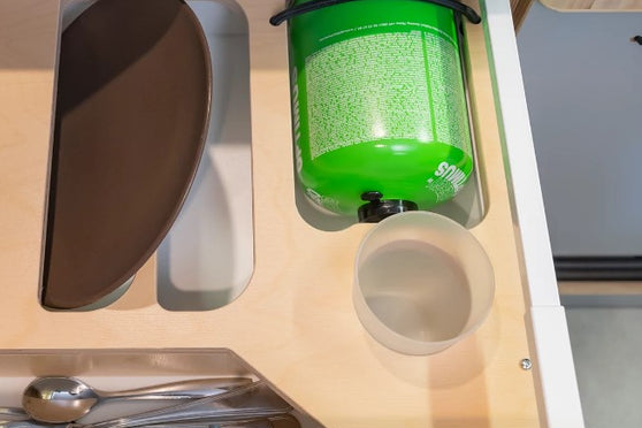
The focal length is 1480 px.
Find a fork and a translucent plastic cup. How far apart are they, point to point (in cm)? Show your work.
Fork: at (172, 413), depth ≈ 85.1 cm
Translucent plastic cup: at (421, 283), depth ≈ 82.9 cm
Difference in the image plane ≈ 16.1 cm
Depth difference = 85.1 − 82.9 = 2.2 cm
Straight-line distance = √(difference in the image plane² + depth difference²) = √(16.1² + 2.2²) = 16.2 cm
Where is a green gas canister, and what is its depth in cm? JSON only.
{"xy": [379, 90], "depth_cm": 79.4}
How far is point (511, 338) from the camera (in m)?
0.78
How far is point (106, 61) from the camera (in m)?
0.87
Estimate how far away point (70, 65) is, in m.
0.88
